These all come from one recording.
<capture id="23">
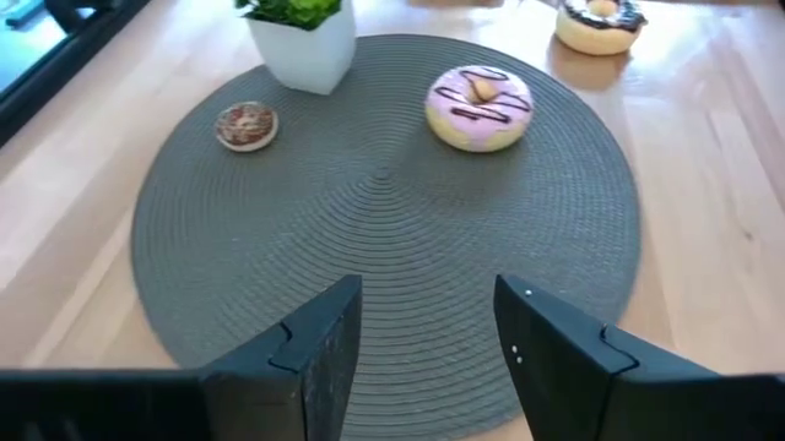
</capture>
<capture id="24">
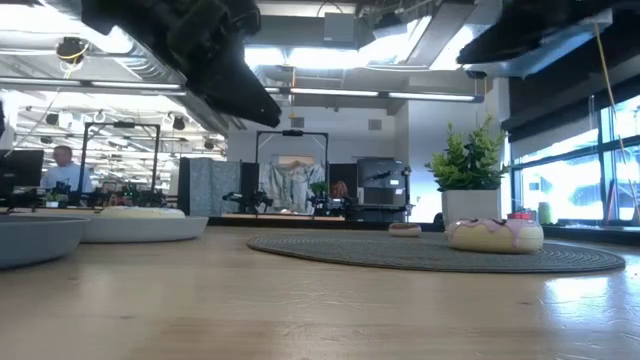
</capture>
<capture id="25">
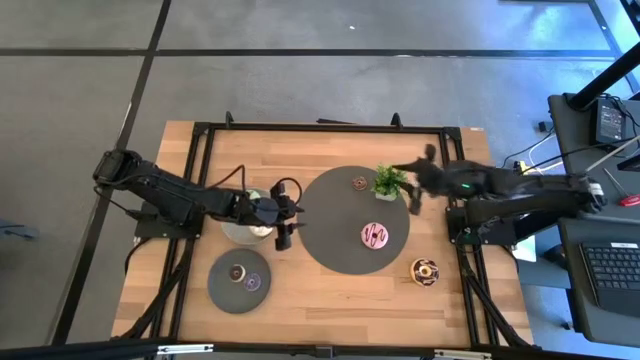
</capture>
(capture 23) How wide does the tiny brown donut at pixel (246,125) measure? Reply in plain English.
Roughly 2.0 in.
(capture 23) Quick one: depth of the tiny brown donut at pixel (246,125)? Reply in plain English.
I'd say 12.5 in.
